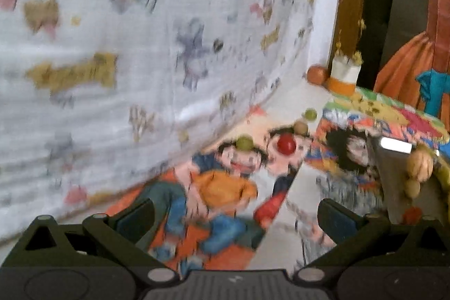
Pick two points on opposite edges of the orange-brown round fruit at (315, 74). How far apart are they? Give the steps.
Actual span: about 6.6 cm
Edge pixels: (306, 71), (327, 78)
Span in pixels = sqrt((327 - 306)^2 + (78 - 71)^2) = 22 px
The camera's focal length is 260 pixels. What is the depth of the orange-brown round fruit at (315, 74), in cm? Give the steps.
Distance = focal length * actual span / span in pixels = 260 * 6.6 / 22 = 78.0 cm
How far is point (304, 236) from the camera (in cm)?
25.4
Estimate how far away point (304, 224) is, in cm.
27.0
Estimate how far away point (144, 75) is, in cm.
20.8
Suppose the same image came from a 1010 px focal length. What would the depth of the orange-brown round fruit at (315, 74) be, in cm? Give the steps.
Distance = focal length * actual span / span in pixels = 1010 * 6.6 / 22 = 303.0 cm
